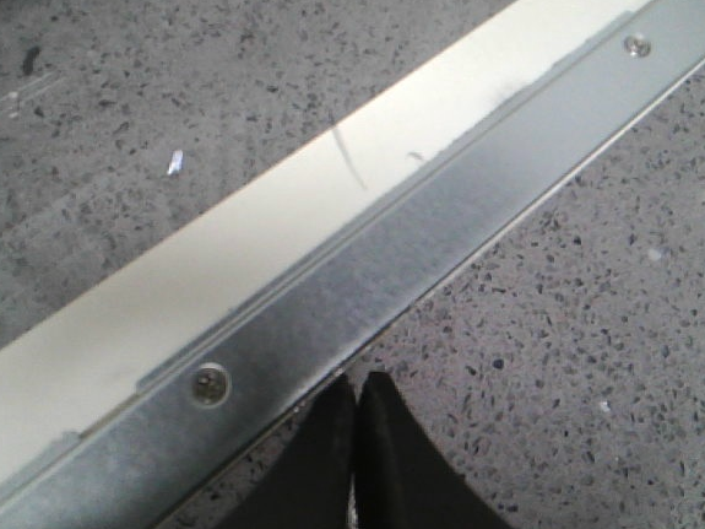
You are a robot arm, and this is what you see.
The distance between the camera and the surface at (194,61) comes out to 17.6 centimeters.
Of the surface at (270,478) and the surface at (467,242), the more remote from the camera is the surface at (467,242).
Between the surface at (359,165) and the surface at (538,361), the one lying at greater depth is the surface at (538,361).
The surface at (314,61) lies at roughly 18.2 centimeters from the camera.
The distance between the lens and the surface at (460,54) is 15.3 centimeters.
Measured point to point, the surface at (460,54) and the surface at (194,61) are 7.7 centimeters apart.
